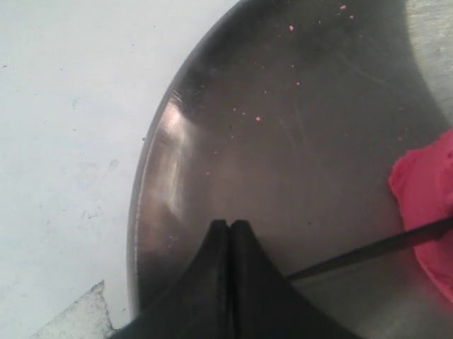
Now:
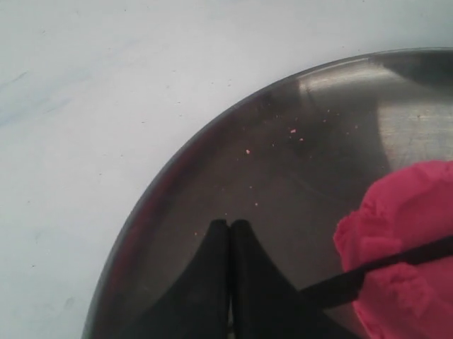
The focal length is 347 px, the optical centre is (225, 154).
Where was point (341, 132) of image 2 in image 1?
[395, 12]
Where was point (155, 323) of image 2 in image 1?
on the gripper
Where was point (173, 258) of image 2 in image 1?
[213, 130]
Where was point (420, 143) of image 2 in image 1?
out of view
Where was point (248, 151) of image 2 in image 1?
[291, 27]
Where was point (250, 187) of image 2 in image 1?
[291, 66]
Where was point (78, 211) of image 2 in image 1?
[114, 81]
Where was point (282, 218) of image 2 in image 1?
[324, 98]
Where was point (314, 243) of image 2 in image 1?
[355, 122]
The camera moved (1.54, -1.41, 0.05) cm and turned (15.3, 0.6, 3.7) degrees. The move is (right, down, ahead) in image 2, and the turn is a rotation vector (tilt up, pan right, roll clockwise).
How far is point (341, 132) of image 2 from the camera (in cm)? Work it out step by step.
Match in image 1: (395, 12)
Lens distortion: small
Without the rotation = (395, 12) rotated by (-15.3, -0.6, -3.7) degrees = (373, 103)
Shift in x = 373 - 341 = 32 px
Pixels from centre = 373 - 225 = 148 px
Depth = (focal length * move right - pixels from centre * move ahead) / shift = (347 * 1.54 - 148 * 0.05) / 32 = (534.38 - 7.4) / 32 = 526.98 / 32 = 16.5 cm
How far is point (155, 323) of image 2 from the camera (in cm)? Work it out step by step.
Match in image 1: it moves with the camera, so can't triangulate
Estimated depth: about 6.3 cm
